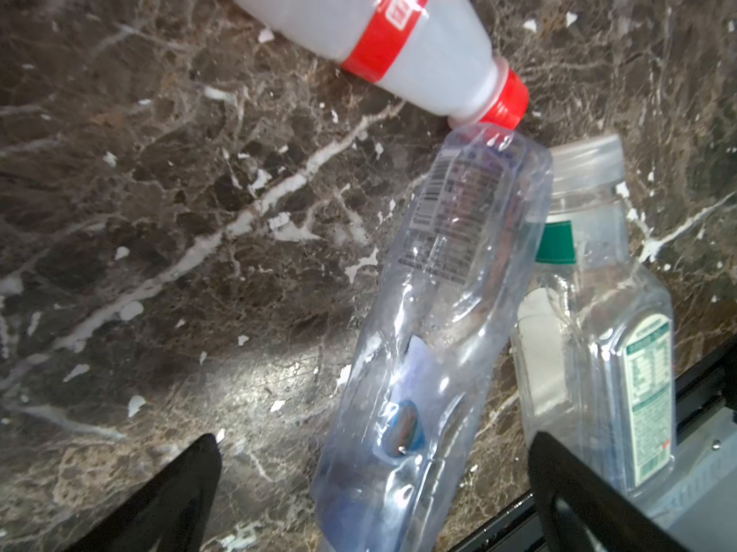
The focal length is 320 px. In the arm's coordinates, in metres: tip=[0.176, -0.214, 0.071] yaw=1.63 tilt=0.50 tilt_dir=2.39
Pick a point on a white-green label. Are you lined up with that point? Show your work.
White-green label: pixel (650, 397)
Where the gripper would land: (327, 368)
Offset right in the image ≈ 0.131 m
Offset up in the image ≈ -0.009 m
Image right, in the arm's axes = (cos(yaw), sin(yaw)) = (cos(1.63), sin(1.63)) = (-0.059, 0.998)
Image up, in the arm's axes = (-sin(yaw), cos(yaw)) = (-0.998, -0.059)
Move = offset right · image right + offset up · image up = 0.131 · (-0.059, 0.998) + (-0.009) · (-0.998, -0.059) = (0.001, 0.131) m
Goal = tip + move = (0.176, -0.214) + (0.001, 0.131) = (0.177, -0.083) m
Length of the move = √(0.001² + 0.131²) = 0.131 m
Lined up (within 0.02 m)? 0.131 ≥ 0.02, so no
